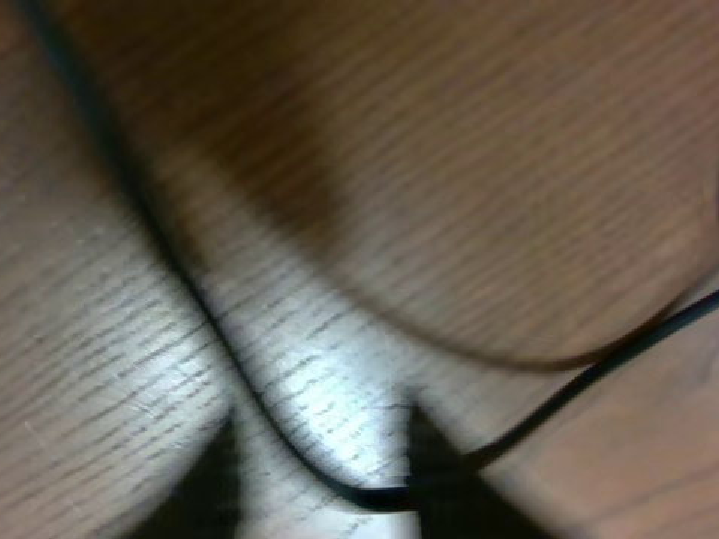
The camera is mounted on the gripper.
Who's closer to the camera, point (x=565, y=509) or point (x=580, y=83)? Point (x=580, y=83).
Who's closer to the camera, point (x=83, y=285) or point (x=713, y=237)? Point (x=83, y=285).
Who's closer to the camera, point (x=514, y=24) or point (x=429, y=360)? Point (x=514, y=24).
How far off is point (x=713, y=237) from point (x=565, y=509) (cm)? 10.5 centimeters.
